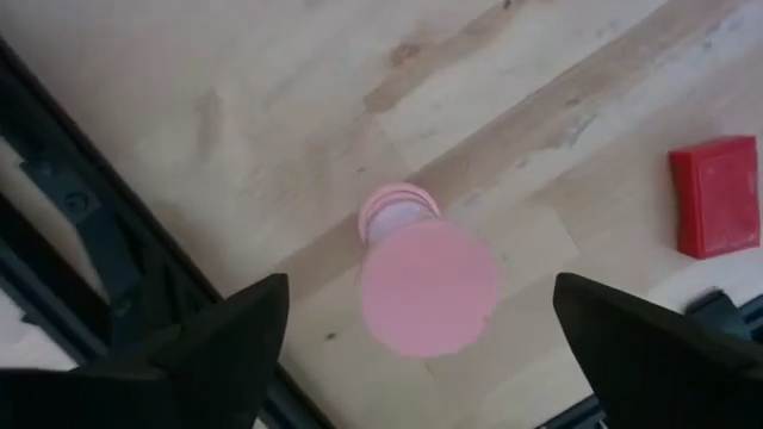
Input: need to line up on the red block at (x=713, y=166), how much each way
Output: Roughly 15.7 centimeters to the right and 1.4 centimeters up.
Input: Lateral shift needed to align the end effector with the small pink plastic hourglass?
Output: 0.3 centimeters to the right or so.
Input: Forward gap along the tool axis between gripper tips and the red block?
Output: Approx. 9.5 centimeters.
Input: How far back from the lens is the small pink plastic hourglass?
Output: Somewhere near 11.2 centimeters.
